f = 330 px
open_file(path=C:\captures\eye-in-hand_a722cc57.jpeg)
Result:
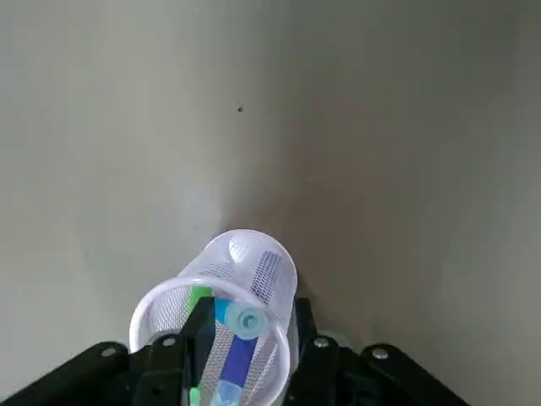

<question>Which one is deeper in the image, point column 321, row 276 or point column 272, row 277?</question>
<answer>Point column 321, row 276, it's more distant.</answer>
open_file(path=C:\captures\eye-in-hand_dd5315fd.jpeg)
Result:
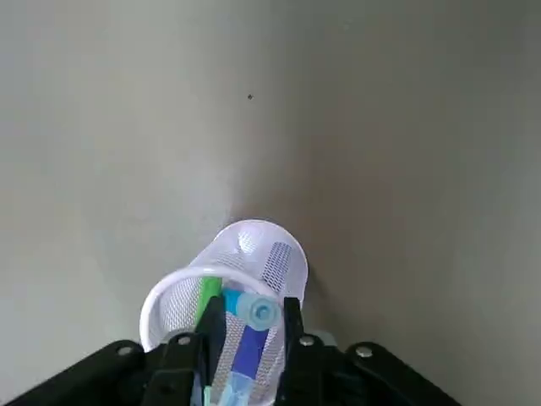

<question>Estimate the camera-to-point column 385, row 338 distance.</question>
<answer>Roughly 10.3 inches.</answer>
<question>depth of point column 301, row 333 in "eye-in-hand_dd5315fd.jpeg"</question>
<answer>The depth is 4.5 inches.</answer>
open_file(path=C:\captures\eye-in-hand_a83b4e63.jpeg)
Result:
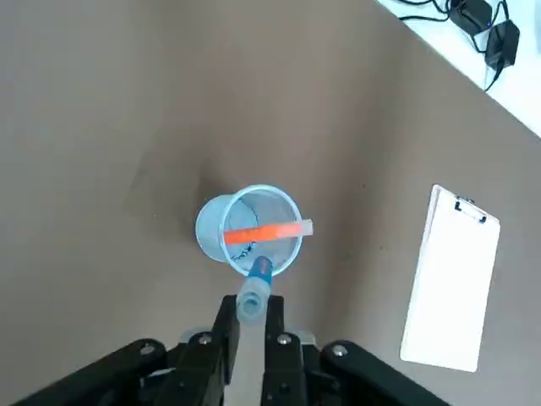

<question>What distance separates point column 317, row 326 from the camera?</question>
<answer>Roughly 18.3 inches.</answer>
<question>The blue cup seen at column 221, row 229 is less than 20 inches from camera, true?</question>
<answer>Yes</answer>
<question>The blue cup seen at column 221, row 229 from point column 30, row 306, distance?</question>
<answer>Close to 7.8 inches.</answer>
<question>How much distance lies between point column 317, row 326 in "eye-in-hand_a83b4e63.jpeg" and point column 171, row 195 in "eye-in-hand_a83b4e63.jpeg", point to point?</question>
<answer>Close to 10.7 inches.</answer>
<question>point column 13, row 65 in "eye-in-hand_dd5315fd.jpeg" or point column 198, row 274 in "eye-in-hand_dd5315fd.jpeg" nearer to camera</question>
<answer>Point column 198, row 274 in "eye-in-hand_dd5315fd.jpeg" is the nearer one.</answer>
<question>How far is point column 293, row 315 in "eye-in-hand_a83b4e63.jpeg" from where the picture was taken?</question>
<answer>I'd say 17.5 inches.</answer>
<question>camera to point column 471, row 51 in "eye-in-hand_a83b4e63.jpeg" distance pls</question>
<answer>That's 26.6 inches.</answer>
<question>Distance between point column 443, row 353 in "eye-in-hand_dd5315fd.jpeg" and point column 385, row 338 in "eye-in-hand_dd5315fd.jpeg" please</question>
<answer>1.8 inches</answer>
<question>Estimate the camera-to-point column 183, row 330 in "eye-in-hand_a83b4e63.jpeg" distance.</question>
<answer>Point column 183, row 330 in "eye-in-hand_a83b4e63.jpeg" sits about 14.8 inches away.</answer>
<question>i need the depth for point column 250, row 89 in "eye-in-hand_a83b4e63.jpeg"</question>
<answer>16.7 inches from the camera.</answer>
